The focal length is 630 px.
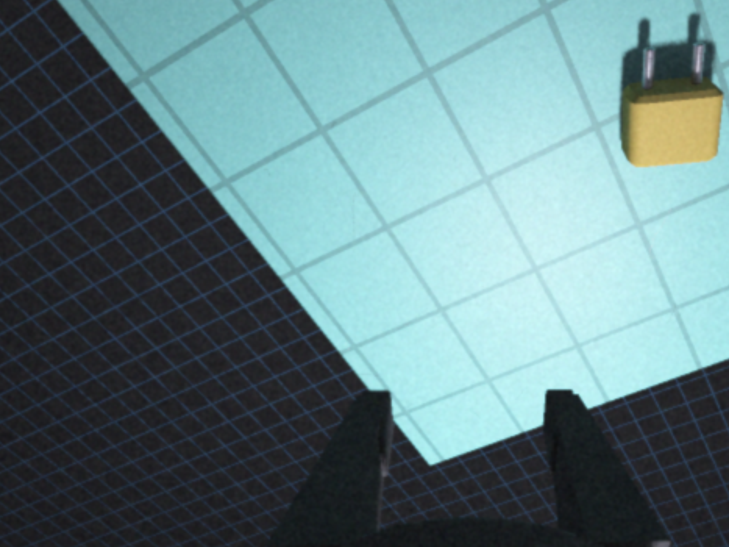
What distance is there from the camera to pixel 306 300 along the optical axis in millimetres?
336

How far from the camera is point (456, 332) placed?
0.331 metres

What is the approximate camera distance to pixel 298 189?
304mm

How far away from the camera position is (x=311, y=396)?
1349 millimetres

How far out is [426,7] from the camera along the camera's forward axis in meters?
0.251

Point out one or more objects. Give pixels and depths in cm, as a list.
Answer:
- plug [672,116]: 23.1 cm

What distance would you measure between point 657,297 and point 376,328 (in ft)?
0.481

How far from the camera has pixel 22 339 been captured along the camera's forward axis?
1383 mm

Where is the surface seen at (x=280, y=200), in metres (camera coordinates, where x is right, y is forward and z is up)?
(-0.037, 0.308, 0.034)

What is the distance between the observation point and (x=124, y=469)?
155.4 centimetres

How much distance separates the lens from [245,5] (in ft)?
0.869

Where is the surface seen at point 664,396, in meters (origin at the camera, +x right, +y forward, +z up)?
(0.612, 1.205, -0.251)
